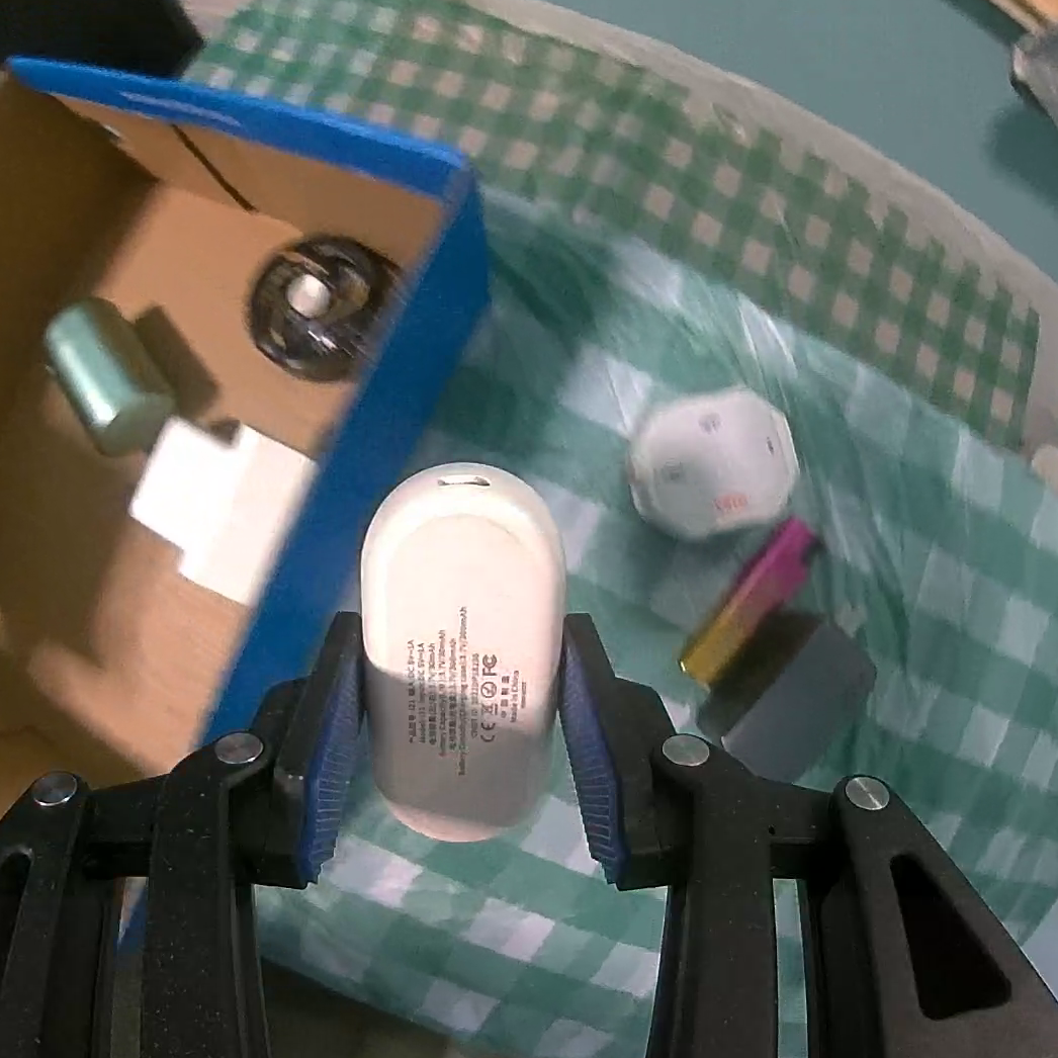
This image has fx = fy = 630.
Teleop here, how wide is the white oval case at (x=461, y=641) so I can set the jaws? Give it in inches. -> Around 1.2 in
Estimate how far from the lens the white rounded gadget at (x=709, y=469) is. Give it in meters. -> Around 0.227 m
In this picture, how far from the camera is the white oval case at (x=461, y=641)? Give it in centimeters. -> Around 9.2 cm
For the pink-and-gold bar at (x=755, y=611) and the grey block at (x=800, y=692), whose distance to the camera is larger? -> The pink-and-gold bar
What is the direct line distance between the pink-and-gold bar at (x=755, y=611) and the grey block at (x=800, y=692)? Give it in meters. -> Around 0.042 m
